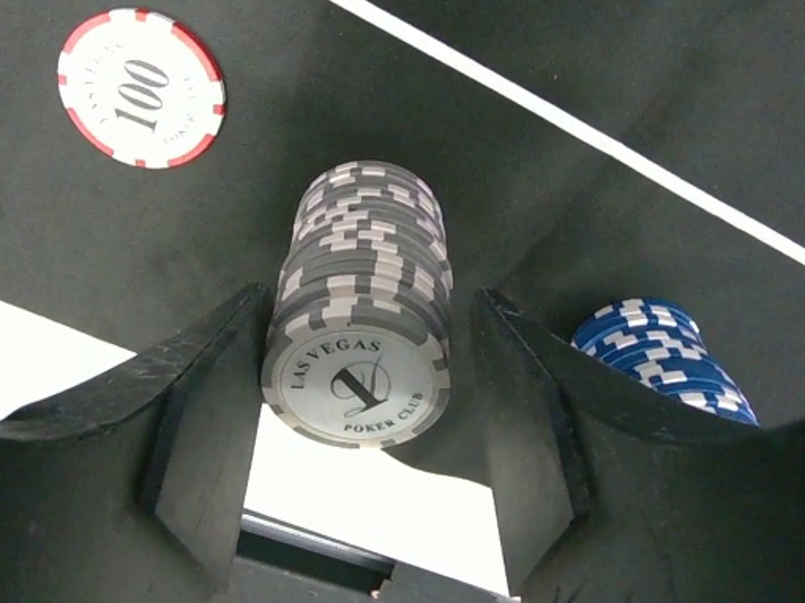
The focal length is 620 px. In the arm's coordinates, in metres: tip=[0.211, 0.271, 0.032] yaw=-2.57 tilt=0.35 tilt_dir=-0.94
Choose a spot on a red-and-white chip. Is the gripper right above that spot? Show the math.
Red-and-white chip: at (142, 90)
Spot straight below the gripper: (371, 300)
Gap right in the picture ~ -0.056 m
Gap up in the picture ~ 0.043 m
Picture right, in the arm's axes = (cos(yaw), sin(yaw)) = (cos(-2.57), sin(-2.57)) = (-0.841, -0.541)
Picture up, in the arm's axes = (-sin(yaw), cos(yaw)) = (0.541, -0.841)
Move = gap right * picture right + gap up * picture up = -0.056 * (-0.841, -0.541) + 0.043 * (0.541, -0.841) = (0.070, -0.006) m
Target = tip + move = (0.211, 0.271) + (0.070, -0.006) = (0.281, 0.265) m
Length of the move = sqrt(0.070**2 + (-0.006)**2) = 0.070 m
Lined up (within 0.02 m)? 0.070 >= 0.02, so no
